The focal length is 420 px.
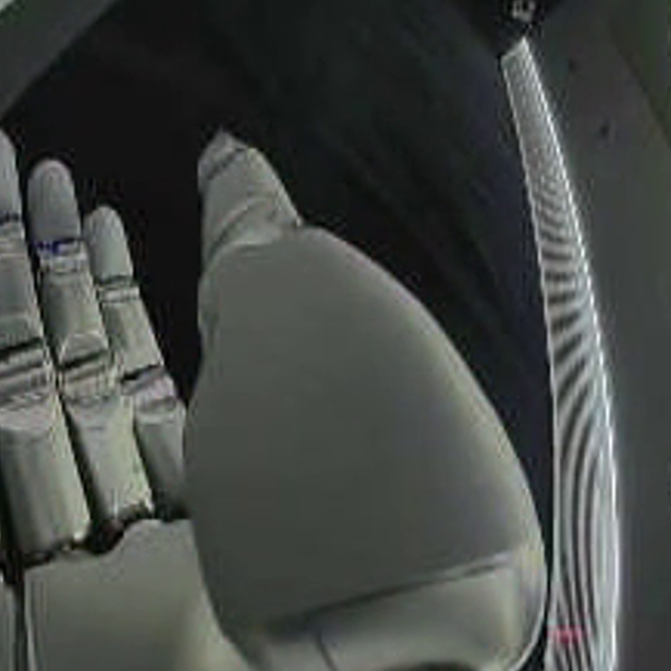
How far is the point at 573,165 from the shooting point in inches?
89.01

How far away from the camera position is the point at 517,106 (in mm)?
2638

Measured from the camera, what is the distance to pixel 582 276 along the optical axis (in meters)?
2.076

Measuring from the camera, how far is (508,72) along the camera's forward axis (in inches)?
107.90

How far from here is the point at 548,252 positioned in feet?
7.456

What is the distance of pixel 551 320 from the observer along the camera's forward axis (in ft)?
7.090

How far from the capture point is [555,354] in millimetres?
2092
